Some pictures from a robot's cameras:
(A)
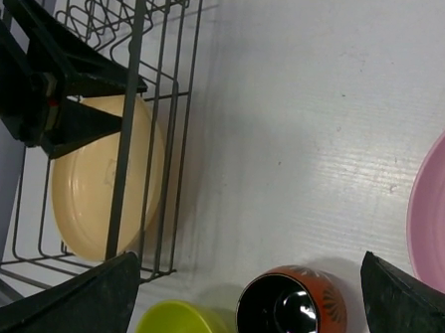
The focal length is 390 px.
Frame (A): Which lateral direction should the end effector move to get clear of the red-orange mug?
left
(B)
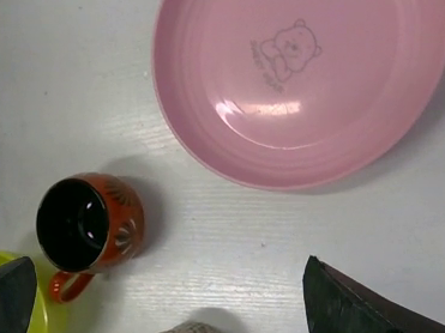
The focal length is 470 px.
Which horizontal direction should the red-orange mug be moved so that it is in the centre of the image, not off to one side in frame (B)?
right
